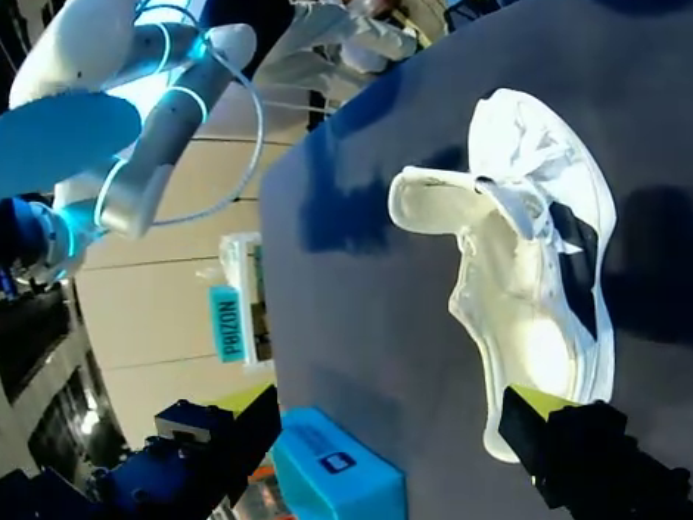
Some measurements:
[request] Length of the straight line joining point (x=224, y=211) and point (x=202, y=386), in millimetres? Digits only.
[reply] 1371
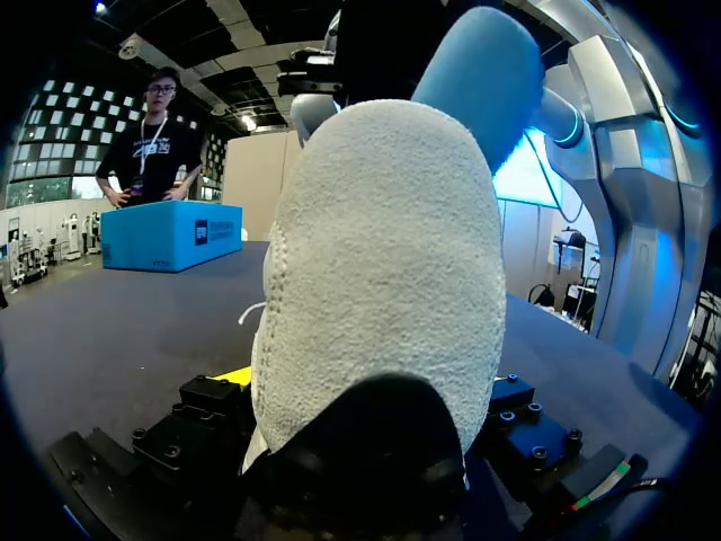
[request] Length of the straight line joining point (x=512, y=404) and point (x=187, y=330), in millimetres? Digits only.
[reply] 241
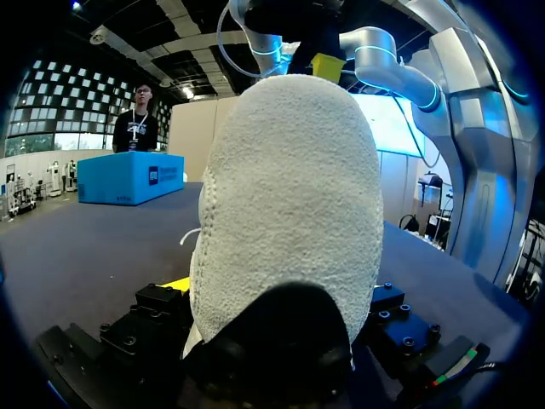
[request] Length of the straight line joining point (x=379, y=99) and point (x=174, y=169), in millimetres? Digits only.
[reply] 2045
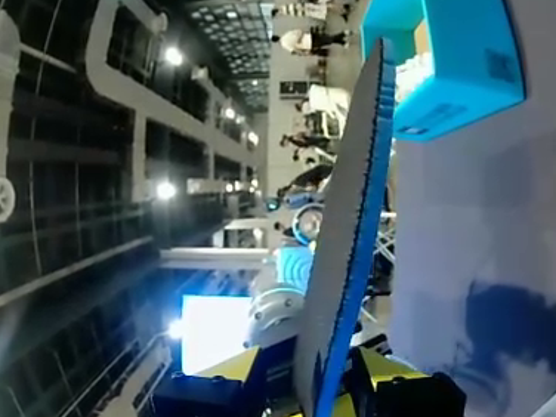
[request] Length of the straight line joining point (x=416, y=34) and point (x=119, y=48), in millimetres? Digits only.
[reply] 6747
